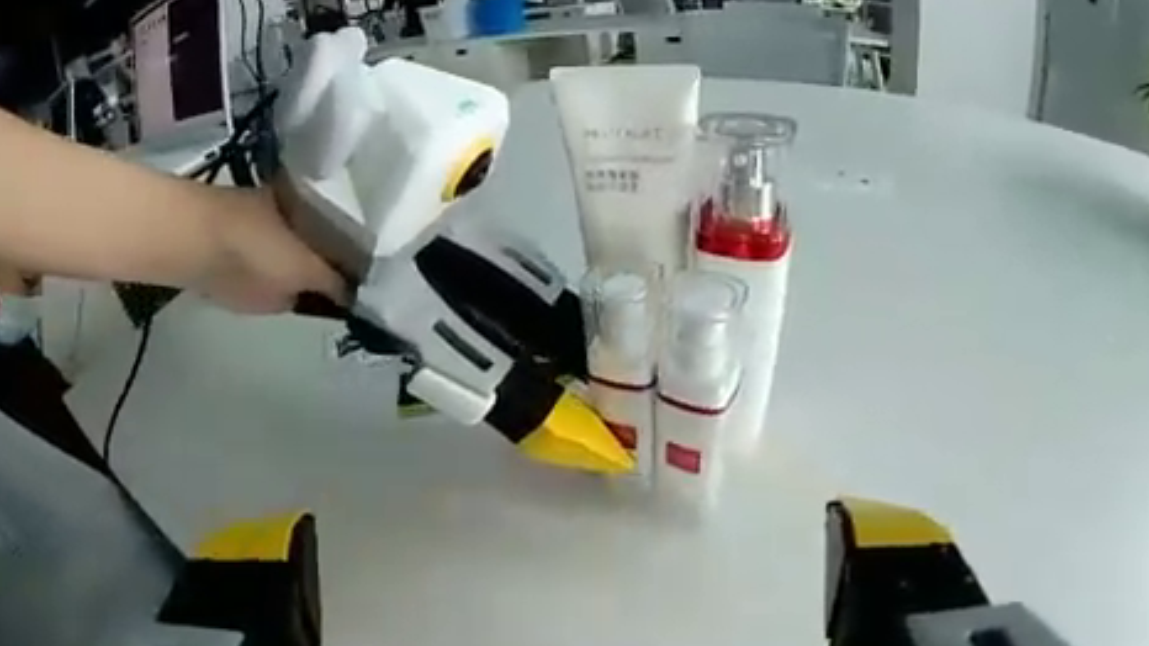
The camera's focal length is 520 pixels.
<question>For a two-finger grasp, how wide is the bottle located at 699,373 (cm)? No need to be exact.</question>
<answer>About 3 centimetres</answer>
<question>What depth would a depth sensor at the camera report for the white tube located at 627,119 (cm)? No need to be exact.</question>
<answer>About 20 centimetres</answer>
